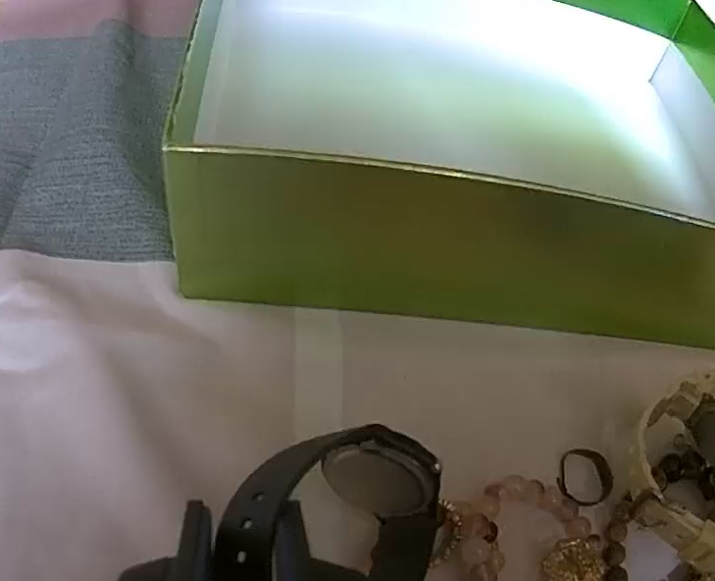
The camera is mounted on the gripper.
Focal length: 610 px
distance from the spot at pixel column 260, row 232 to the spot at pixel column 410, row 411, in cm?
7.5 cm
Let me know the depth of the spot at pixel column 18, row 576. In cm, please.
14.0 cm
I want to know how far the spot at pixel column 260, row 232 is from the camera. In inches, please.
6.9 in
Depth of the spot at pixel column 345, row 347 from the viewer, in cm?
20.4 cm
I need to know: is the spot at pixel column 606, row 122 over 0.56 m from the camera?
no
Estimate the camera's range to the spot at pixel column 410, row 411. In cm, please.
19.5 cm
